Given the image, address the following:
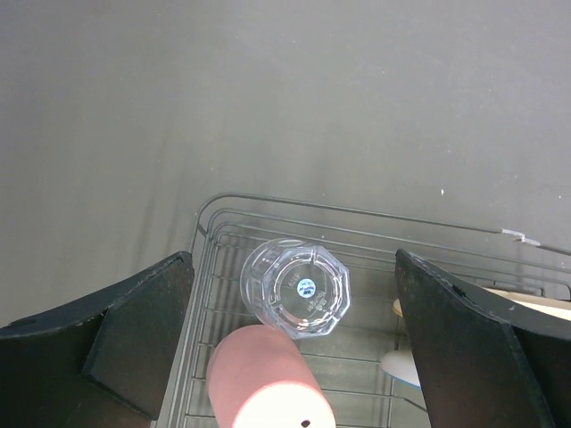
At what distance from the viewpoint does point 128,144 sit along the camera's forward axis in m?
0.343

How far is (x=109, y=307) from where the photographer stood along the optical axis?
0.283ft

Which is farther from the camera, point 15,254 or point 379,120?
point 379,120

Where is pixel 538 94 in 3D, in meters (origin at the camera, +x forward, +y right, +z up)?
(0.456, 0.329, 0.159)

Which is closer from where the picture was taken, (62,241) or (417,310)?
(417,310)

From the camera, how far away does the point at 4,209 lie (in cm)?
31.3

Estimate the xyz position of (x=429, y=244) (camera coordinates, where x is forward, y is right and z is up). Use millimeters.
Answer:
(391, 157, -34)

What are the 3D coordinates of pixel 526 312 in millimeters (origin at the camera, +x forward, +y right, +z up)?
(81, 56, -23)

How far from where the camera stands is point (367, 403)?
1.149 ft

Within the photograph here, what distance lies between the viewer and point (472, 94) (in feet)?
1.424

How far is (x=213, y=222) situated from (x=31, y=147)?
18.3 centimetres

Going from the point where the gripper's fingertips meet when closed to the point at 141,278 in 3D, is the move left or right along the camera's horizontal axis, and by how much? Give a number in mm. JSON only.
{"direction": "left", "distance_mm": 48}

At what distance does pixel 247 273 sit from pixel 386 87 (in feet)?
0.916

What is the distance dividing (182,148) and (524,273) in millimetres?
415

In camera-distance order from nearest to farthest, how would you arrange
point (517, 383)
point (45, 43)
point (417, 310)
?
point (517, 383) → point (417, 310) → point (45, 43)

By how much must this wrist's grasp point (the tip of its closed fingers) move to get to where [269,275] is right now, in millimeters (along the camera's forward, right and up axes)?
(92, -15, -23)

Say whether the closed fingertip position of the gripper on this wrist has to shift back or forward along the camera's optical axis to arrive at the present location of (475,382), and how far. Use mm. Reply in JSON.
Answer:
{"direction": "back", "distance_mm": 67}

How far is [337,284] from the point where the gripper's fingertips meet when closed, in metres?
0.110

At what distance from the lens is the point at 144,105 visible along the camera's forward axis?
35.1cm

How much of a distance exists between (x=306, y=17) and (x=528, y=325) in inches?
16.51

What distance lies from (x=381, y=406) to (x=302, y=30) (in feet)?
1.371

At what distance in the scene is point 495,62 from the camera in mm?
449

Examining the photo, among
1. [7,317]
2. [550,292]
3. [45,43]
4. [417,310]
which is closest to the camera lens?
[417,310]

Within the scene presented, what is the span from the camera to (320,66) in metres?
0.397

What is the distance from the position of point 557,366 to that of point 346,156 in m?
0.343

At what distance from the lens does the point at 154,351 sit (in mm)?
110

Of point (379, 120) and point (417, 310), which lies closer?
point (417, 310)
